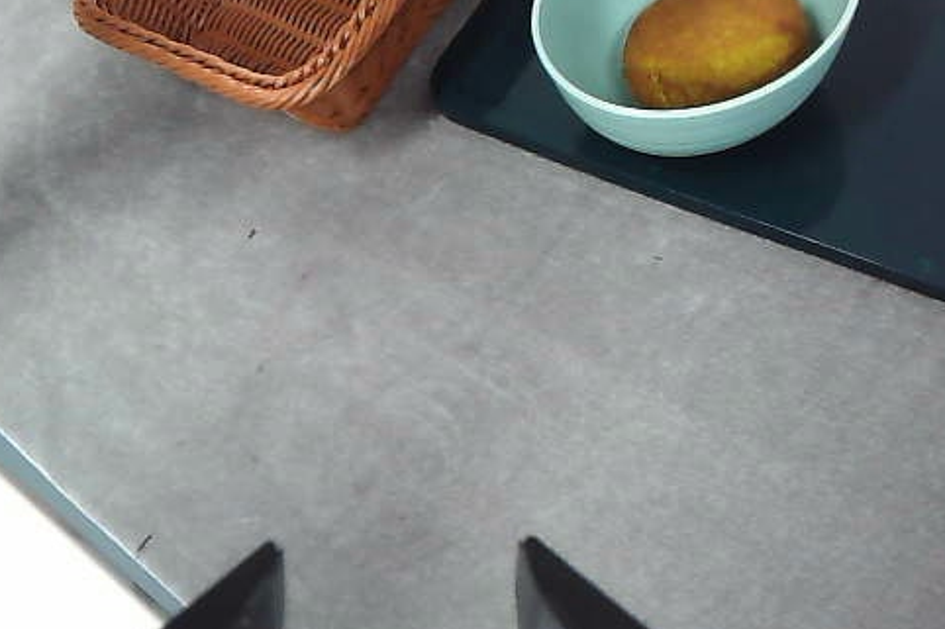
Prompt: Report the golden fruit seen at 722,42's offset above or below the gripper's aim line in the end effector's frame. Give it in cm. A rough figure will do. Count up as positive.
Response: 6

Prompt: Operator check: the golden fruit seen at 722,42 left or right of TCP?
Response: right

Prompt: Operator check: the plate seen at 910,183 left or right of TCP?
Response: right

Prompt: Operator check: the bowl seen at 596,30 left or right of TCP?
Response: right

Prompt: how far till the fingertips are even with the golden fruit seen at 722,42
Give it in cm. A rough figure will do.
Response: 25

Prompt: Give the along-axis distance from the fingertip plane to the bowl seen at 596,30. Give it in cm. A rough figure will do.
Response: 31

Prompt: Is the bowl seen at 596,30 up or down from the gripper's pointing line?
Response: up

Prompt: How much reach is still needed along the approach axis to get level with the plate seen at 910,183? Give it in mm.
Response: 232

